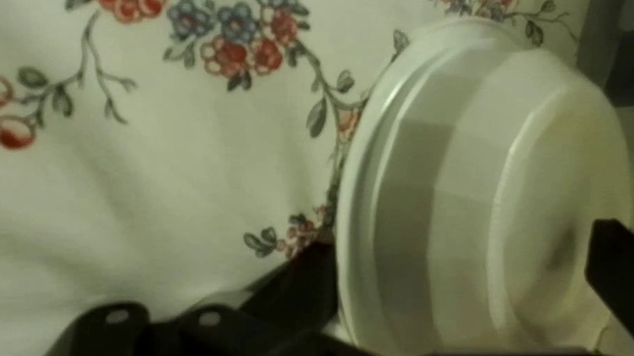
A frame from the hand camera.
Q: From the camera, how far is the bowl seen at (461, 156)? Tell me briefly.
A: Estimated at 12.5 centimetres.
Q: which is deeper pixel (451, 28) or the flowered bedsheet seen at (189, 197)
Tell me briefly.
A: Pixel (451, 28) is further away.
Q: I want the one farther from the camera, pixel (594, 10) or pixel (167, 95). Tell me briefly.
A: Pixel (594, 10), I'd say.
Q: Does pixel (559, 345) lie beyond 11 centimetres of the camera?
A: Yes
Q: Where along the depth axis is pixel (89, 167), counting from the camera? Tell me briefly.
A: Estimated at 10.1 centimetres.
